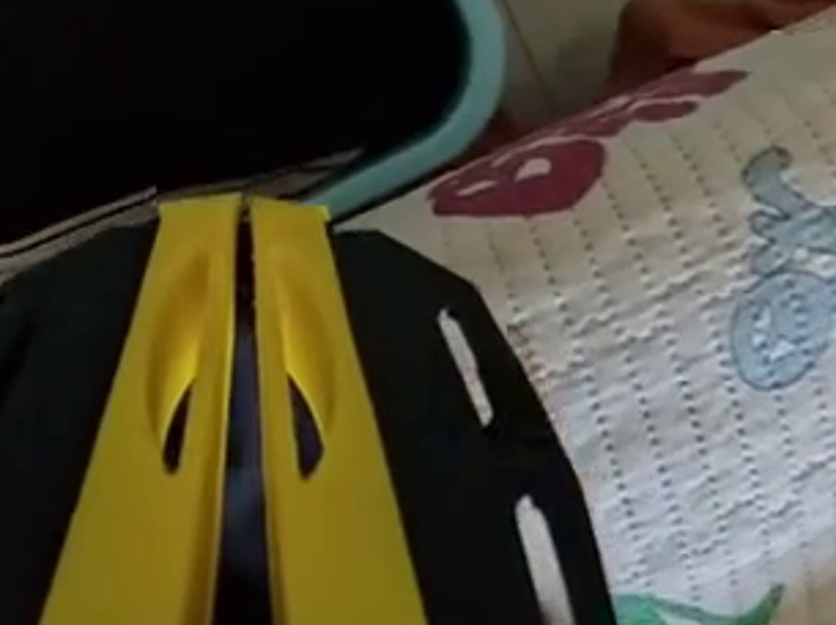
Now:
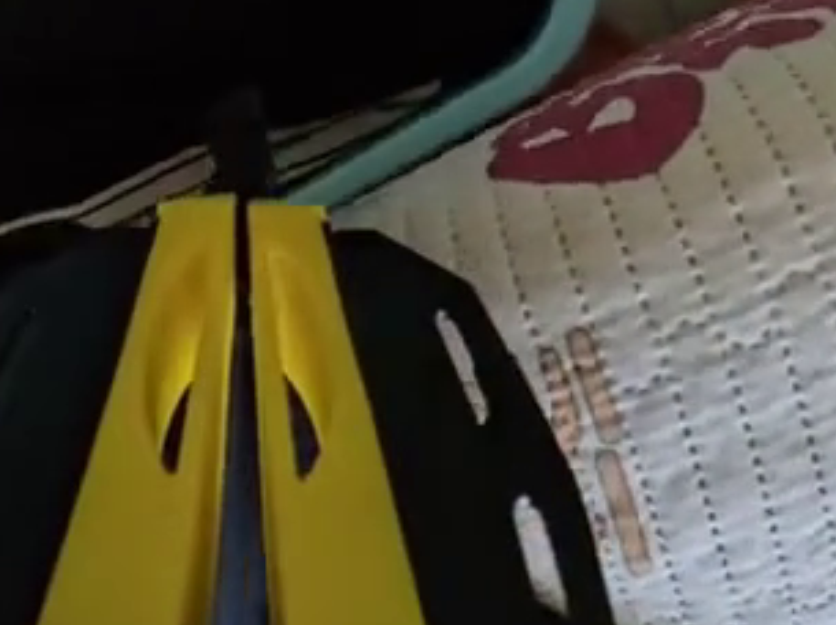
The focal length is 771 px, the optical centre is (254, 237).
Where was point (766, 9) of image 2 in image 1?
[650, 95]
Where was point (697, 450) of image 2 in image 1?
[604, 420]
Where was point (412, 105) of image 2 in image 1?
[334, 169]
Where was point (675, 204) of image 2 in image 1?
[585, 232]
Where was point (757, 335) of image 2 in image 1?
[648, 330]
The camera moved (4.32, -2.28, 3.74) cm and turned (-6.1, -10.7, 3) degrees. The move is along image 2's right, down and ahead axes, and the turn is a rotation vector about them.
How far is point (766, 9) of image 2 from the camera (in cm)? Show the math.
Match in image 1: (650, 95)
Lens distortion: too large to triangulate
Estimated depth ≈ 18.9 cm
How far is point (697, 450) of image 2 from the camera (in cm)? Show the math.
Match in image 1: (604, 420)
Lens distortion: too large to triangulate
Estimated depth ≈ 16.0 cm
